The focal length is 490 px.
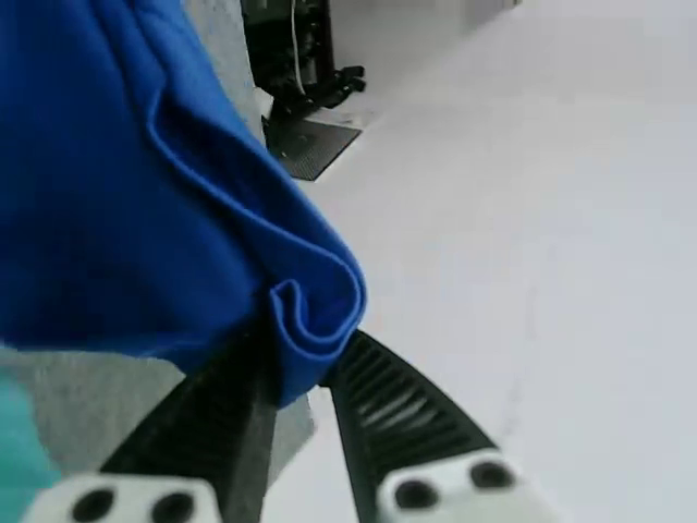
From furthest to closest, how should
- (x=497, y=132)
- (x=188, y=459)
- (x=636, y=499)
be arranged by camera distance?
(x=497, y=132)
(x=636, y=499)
(x=188, y=459)

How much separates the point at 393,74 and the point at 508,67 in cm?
33.9

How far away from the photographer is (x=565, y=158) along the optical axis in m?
1.016

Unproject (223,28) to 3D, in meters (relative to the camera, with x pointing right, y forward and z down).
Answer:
(-0.090, 0.374, -0.171)

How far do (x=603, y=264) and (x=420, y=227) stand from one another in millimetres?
306

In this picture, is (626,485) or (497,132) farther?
(497,132)

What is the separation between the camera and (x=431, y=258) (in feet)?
2.765

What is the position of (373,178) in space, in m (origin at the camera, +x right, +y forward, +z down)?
(0.066, 1.088, -0.173)

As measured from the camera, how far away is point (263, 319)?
0.132 m

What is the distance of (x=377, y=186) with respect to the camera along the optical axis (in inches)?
41.55

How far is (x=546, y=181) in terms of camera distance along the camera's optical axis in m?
0.966

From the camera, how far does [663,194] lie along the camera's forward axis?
86.7 cm

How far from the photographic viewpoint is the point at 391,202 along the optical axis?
1001mm

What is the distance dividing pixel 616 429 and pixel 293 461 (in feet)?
1.227

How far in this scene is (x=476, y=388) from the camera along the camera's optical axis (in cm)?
63.3

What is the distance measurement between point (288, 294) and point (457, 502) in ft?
0.219

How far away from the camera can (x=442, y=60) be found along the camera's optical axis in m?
1.456

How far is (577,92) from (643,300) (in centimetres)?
73.4

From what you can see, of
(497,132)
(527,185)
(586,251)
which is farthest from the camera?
(497,132)

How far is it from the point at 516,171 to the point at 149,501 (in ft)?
3.405

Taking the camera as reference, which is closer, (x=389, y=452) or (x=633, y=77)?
(x=389, y=452)

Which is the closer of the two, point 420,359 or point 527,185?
point 420,359

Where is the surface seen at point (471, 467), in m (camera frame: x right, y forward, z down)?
(0.021, 0.081, 0.034)
